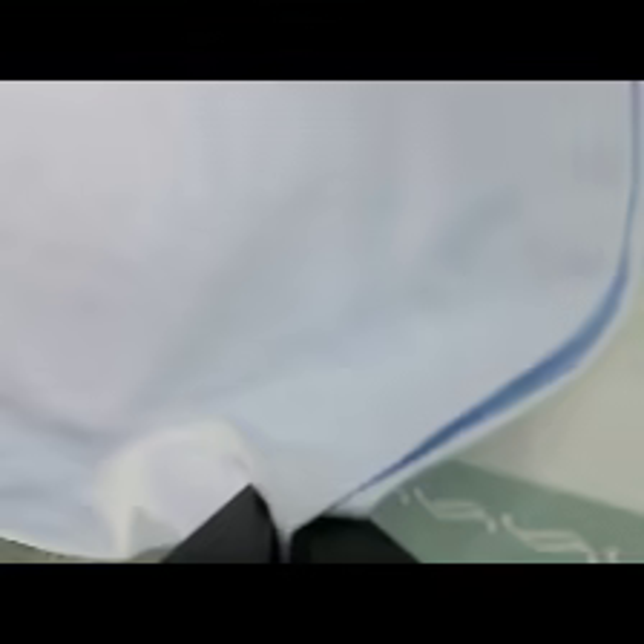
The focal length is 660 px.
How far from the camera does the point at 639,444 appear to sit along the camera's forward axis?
0.212m

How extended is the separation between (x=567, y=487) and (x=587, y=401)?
33 millimetres

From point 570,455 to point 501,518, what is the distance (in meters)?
0.039

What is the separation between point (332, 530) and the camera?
14.6cm

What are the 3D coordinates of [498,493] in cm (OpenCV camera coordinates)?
(8.2, 5.1, 24.8)

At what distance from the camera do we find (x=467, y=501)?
25.7 cm

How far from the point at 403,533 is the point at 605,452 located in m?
0.091

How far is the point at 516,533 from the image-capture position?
0.247m

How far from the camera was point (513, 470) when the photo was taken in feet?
0.794

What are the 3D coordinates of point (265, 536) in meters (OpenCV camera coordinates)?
(-0.003, 0.040, 0.148)

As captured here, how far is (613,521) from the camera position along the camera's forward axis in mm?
224

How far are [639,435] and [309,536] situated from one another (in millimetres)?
123

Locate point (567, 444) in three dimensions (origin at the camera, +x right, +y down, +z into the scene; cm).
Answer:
(9.9, 3.0, 22.7)

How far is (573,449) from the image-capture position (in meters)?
0.226

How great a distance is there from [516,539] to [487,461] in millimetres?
31

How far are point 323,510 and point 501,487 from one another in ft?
0.373

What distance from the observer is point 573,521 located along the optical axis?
0.762 ft

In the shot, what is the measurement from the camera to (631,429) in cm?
21.2
